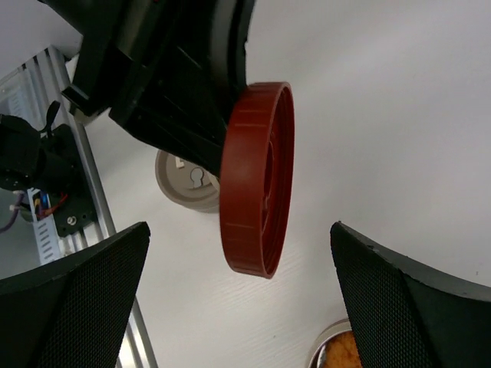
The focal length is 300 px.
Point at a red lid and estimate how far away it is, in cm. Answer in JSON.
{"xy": [256, 172], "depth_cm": 13.1}
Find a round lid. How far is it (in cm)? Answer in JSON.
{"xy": [186, 184], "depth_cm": 36.5}
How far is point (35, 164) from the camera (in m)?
0.407
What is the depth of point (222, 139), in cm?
16.2
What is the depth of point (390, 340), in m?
0.089
